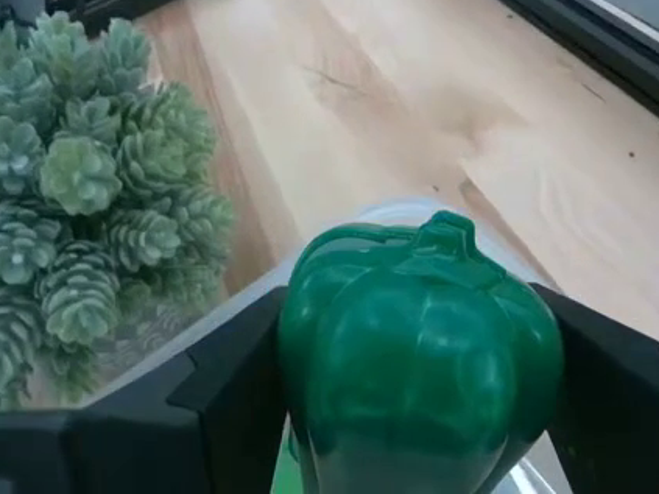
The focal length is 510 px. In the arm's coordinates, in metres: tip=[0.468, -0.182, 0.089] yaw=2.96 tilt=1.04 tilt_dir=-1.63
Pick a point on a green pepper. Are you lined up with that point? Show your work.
Green pepper: pixel (415, 342)
Spot straight below the gripper: (407, 302)
Offset right in the picture ≈ 0.004 m
Offset up in the picture ≈ -0.024 m
Picture right, in the arm's axes = (cos(yaw), sin(yaw)) = (cos(2.96), sin(2.96)) = (-0.984, 0.181)
Picture up, in the arm's axes = (-sin(yaw), cos(yaw)) = (-0.181, -0.984)
Move = offset right × picture right + offset up × picture up = 0.004 × (-0.984, 0.181) + (-0.024) × (-0.181, -0.984) = (0.000, 0.024) m
Target = tip + move = (0.468, -0.182) + (0.000, 0.024) = (0.468, -0.158) m
Distance to move = √(0.000² + 0.024²) = 0.024 m
Lined up (within 0.02 m)? 0.024 ≥ 0.02, so no
